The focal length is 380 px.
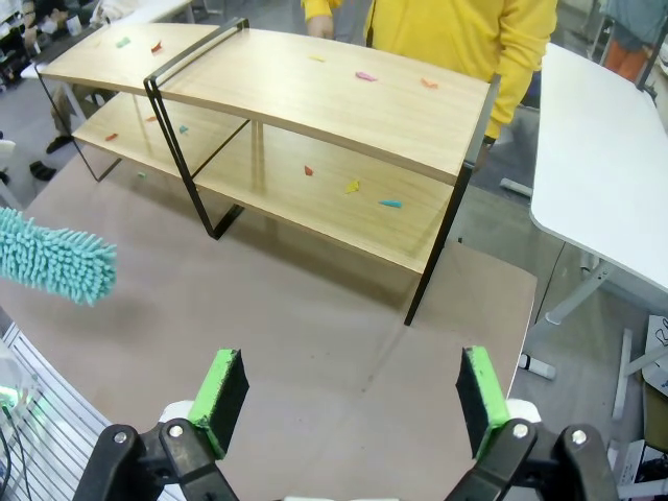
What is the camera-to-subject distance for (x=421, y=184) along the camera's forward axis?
0.602 m

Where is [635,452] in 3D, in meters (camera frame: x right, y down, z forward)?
(1.089, 0.715, 0.949)

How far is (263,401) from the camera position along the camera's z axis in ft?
1.772

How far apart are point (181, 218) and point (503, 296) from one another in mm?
665

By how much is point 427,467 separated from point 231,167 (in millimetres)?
569

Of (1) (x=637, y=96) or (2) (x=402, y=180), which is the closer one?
(2) (x=402, y=180)

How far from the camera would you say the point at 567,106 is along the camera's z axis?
923 mm

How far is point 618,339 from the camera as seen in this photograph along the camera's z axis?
129.6 cm

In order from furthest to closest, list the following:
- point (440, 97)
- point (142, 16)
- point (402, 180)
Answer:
point (142, 16)
point (402, 180)
point (440, 97)

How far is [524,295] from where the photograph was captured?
0.648 meters

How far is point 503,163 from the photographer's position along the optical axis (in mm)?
1818

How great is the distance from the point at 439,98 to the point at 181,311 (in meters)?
0.535

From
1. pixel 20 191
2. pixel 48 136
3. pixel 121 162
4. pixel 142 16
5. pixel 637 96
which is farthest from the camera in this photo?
pixel 48 136

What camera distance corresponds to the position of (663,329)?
120.7cm

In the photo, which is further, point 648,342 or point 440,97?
point 648,342

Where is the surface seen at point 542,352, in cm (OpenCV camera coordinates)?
(77.9, 36.1, 128.2)

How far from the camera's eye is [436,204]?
0.574 metres

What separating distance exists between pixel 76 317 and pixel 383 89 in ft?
2.228

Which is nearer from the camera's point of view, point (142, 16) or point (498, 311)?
point (498, 311)

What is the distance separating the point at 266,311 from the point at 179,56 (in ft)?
1.410

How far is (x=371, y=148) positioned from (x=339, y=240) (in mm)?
184

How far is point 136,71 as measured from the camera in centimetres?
49.6

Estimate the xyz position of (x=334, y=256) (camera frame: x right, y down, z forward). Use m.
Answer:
(-0.009, -0.004, 0.699)
